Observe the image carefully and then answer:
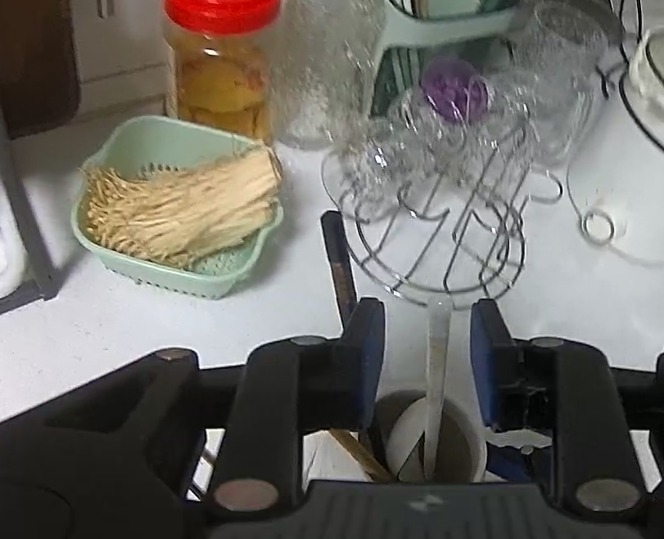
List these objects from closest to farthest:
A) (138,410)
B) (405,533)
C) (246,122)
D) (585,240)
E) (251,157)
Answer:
1. (405,533)
2. (138,410)
3. (251,157)
4. (246,122)
5. (585,240)

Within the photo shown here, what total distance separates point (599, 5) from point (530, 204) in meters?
0.24

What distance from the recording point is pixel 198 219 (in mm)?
425

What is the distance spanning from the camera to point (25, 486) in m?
0.06

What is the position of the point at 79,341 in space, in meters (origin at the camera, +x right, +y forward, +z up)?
(-0.184, 0.420, -0.057)

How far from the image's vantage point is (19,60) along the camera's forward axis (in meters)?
0.37

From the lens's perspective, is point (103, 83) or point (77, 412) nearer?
point (77, 412)

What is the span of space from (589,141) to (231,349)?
39.7 cm

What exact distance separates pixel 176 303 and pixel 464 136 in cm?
25.6

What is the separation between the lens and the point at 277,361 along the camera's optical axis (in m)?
0.10

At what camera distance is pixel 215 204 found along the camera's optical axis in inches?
16.68

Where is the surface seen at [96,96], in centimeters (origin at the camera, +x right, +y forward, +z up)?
(-22.3, 52.5, 15.1)

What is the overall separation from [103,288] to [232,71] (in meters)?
0.19

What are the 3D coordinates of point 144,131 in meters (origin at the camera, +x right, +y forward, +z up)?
(-0.152, 0.467, 0.105)

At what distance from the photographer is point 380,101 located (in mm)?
545

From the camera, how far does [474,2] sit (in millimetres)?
507

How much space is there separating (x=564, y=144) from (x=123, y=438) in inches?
21.21

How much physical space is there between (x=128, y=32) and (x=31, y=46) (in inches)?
5.26

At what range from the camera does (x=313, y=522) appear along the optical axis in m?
0.06

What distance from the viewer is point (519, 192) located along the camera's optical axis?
23.34 inches

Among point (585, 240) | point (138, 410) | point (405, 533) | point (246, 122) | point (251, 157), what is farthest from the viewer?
point (585, 240)

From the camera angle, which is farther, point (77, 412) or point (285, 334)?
point (285, 334)
